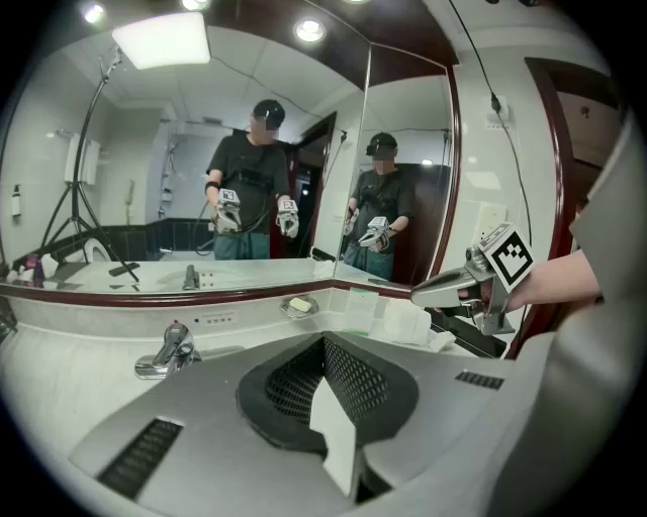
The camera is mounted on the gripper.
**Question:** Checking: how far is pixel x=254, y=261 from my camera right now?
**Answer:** 93.1 centimeters.

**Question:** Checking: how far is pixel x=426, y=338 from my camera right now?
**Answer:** 40.1 centimeters.

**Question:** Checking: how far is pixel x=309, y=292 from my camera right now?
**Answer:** 48.2 centimeters.

